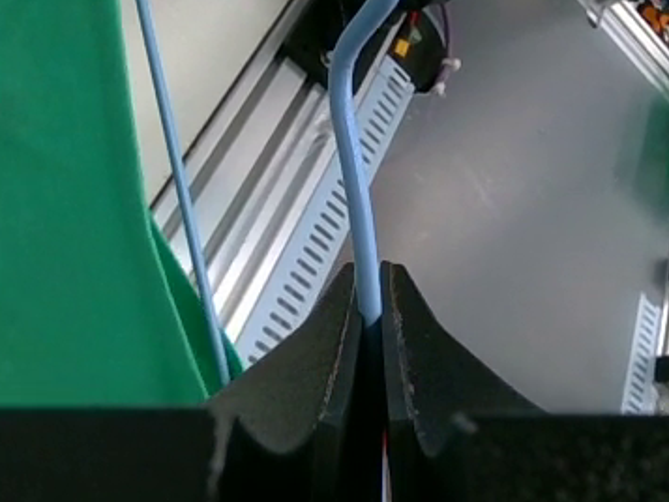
From where the picture was taken, the spot at pixel (x=208, y=220) is about 490 millimetres away.
The camera sees the spot at pixel (x=456, y=287) at a depth of 609 millimetres.
Checking the spot at pixel (x=624, y=191) against the spot at pixel (x=475, y=259), the farther from the camera turns out to be the spot at pixel (x=624, y=191).
A string stretched from the spot at pixel (x=475, y=259) to the spot at pixel (x=208, y=220) would measure 249 millimetres.
The segment joining the spot at pixel (x=328, y=330) and the spot at pixel (x=574, y=59) has a length of 765 millimetres.
Of the spot at pixel (x=666, y=23) and the spot at pixel (x=574, y=59), nearest the camera position is the spot at pixel (x=574, y=59).
In this image, the depth of the spot at pixel (x=328, y=330) is roughly 106 millimetres.
